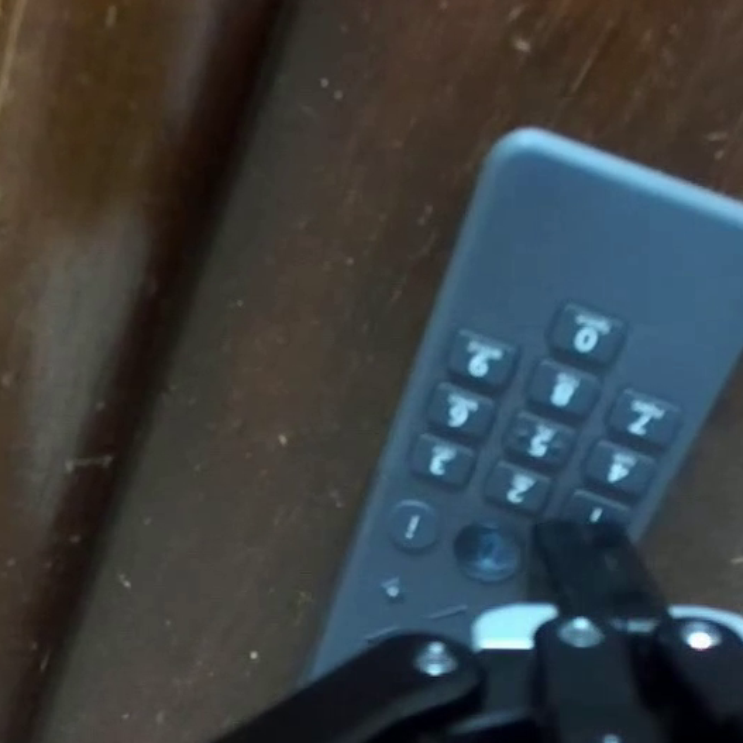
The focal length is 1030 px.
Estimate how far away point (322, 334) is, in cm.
18.8
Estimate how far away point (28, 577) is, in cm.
20.2
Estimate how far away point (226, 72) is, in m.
0.164
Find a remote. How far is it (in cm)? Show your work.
Position in the image: (613, 279)
Opposite edges: (403, 393), (664, 487)
Apparent size = sqrt((664 - 403)^2 + (487 - 393)^2) = 277 px
Real size: about 4.4 cm
Distance from the camera = focal length * real size / apparent size = 1030 * 4.4 / 277 = 16.4 cm
